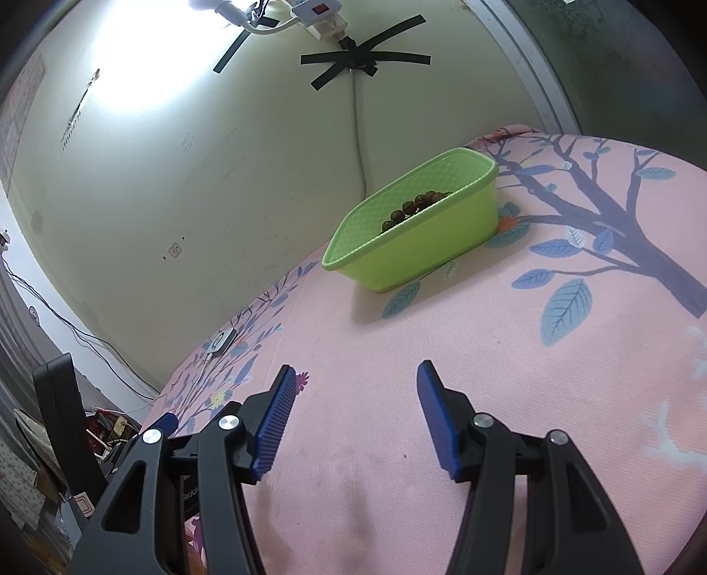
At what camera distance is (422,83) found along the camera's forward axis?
12.92 inches

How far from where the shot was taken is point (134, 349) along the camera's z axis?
0.64 meters

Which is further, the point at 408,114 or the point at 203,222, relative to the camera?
the point at 203,222

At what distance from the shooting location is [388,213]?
13.51 inches

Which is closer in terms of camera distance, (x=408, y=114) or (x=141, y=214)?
(x=408, y=114)

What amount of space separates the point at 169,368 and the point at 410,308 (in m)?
0.80

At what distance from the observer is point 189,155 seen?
0.38 meters

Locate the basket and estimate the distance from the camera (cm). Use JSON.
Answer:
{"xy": [420, 248], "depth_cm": 20.3}

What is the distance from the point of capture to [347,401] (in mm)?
177

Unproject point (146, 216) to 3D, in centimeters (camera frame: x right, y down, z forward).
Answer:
(-44.5, -18.2, 42.9)

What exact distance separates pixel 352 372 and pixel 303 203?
34.8 centimetres

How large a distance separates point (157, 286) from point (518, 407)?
0.70m

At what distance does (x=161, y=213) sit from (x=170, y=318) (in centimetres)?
27.7

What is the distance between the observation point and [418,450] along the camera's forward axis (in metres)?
0.12

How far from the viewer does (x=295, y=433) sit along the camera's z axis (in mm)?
184

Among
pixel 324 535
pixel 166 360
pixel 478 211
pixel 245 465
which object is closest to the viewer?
pixel 245 465

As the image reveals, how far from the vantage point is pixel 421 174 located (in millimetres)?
311

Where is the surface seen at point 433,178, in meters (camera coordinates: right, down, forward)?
(0.097, -0.157, 0.307)
